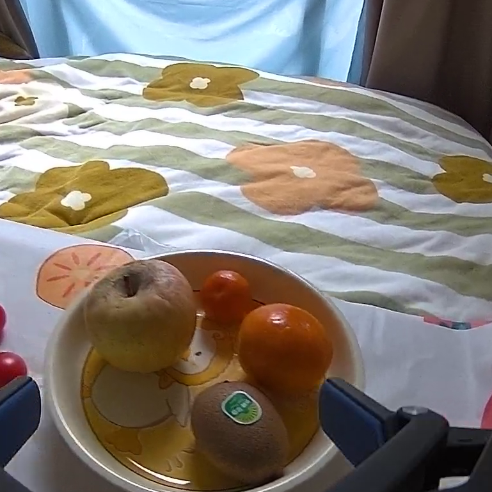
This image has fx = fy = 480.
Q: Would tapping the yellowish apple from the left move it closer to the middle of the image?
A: yes
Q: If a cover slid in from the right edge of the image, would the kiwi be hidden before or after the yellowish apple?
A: before
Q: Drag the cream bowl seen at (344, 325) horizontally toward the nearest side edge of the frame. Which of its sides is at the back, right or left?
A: left
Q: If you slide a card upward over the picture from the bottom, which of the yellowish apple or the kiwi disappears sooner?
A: the kiwi
